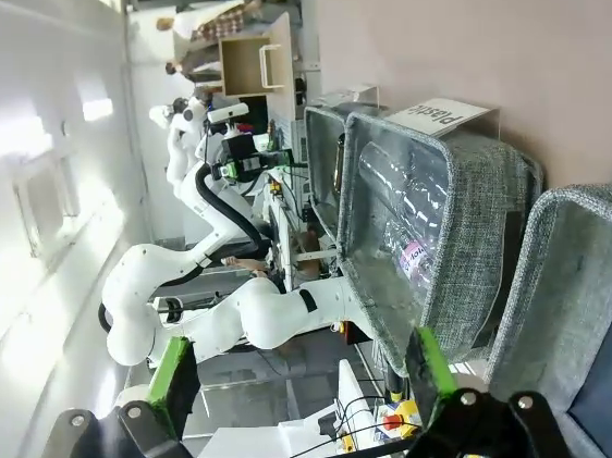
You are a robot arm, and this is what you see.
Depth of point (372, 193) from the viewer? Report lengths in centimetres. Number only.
58.2
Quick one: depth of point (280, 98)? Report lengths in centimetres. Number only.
234.9
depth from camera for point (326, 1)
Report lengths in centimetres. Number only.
77.8
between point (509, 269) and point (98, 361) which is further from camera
point (98, 361)
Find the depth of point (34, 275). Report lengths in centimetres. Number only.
232.9
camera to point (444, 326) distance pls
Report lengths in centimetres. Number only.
31.4
